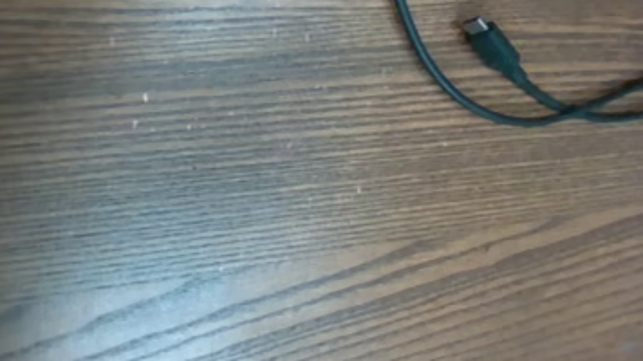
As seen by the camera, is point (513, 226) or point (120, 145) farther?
point (513, 226)

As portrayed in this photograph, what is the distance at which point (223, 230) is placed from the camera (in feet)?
0.80

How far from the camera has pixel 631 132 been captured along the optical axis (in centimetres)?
29.4

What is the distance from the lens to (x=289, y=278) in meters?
0.26

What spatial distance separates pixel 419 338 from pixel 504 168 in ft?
0.31

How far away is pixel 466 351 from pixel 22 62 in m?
0.25

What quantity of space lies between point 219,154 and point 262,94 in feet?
0.09

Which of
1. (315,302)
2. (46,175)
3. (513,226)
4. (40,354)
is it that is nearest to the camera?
(46,175)

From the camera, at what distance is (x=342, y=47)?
233 millimetres

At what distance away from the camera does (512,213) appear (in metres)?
0.29

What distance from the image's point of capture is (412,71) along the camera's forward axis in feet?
0.81

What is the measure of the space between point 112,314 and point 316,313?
3.67 inches

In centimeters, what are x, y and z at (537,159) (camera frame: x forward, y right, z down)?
(28.2, 9.9, -0.9)

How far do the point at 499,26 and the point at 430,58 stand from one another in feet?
0.11

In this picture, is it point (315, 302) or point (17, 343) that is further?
point (315, 302)

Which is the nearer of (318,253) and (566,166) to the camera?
(318,253)

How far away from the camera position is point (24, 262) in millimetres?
221

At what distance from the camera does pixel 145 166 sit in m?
0.22

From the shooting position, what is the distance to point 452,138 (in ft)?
0.86

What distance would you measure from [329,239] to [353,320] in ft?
0.16

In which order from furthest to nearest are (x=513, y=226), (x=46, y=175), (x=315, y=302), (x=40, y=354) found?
(x=513, y=226)
(x=315, y=302)
(x=40, y=354)
(x=46, y=175)

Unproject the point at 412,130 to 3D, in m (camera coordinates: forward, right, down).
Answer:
(0.256, 0.038, -0.021)

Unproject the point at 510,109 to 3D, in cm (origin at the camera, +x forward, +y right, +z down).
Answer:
(26.7, 8.2, -3.1)
